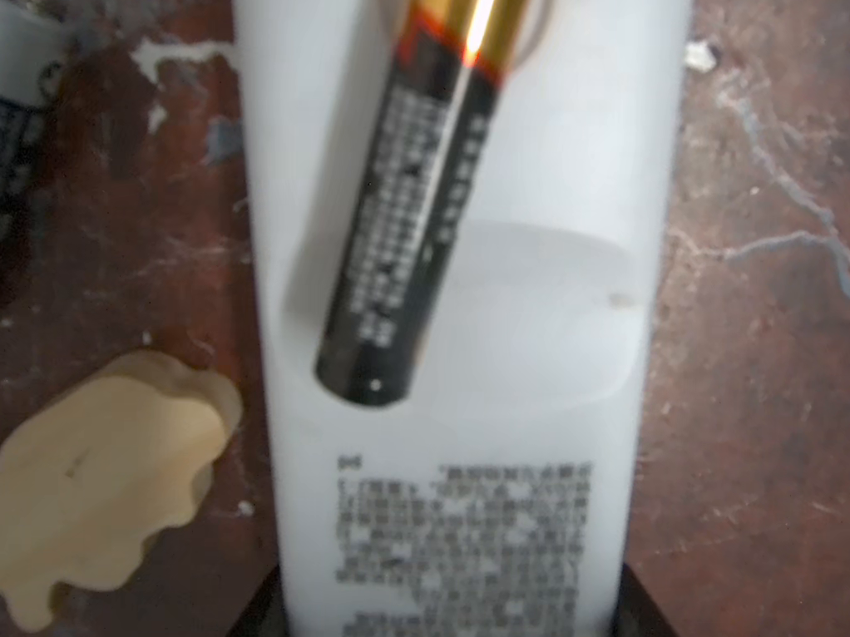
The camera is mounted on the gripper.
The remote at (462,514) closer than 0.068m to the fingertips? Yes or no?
yes
